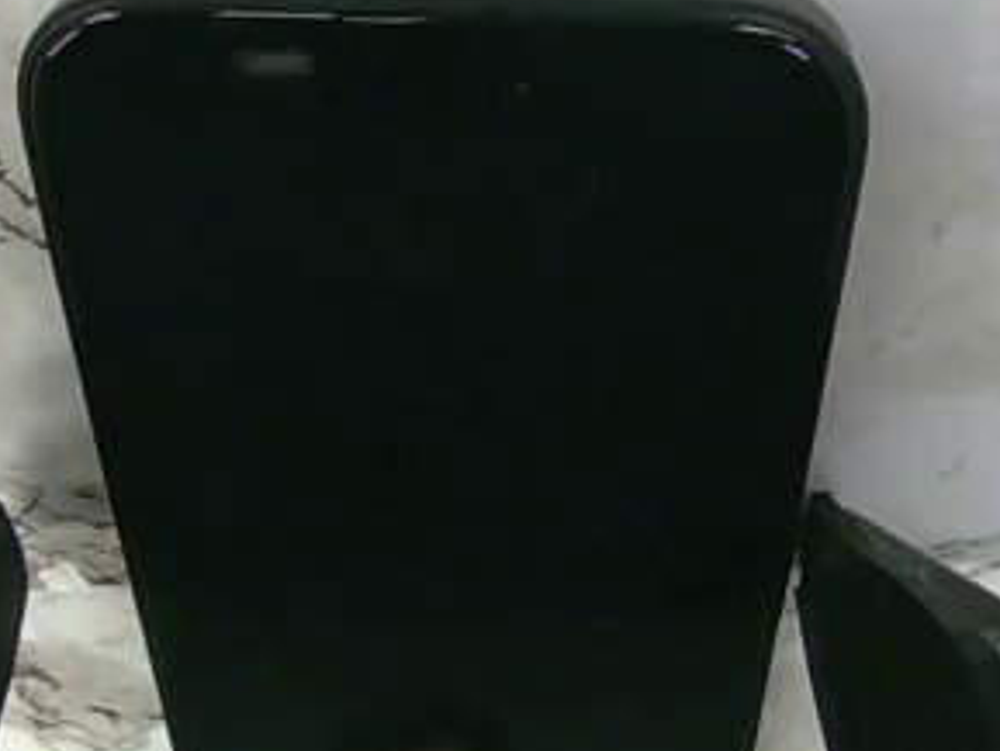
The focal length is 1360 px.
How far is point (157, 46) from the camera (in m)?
0.112
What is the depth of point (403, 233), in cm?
12.1
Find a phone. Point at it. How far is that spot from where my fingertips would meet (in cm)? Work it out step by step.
Where the fingertips would meet: pixel (406, 547), depth ~ 14.9 cm
Phone: pixel (448, 257), depth ~ 12.2 cm
Forward = object depth - fingertip depth = 12.2 - 14.9 = -2.7 cm
Right of the fingertips ~ 0.5 cm
Down from the fingertips ~ -2.9 cm
Straight-line distance = sqrt(forward**2 + right**2 + down**2) = sqrt((-2.7)**2 + 0.5**2 + (-2.9)**2) = 4.0 cm
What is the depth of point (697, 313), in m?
0.123
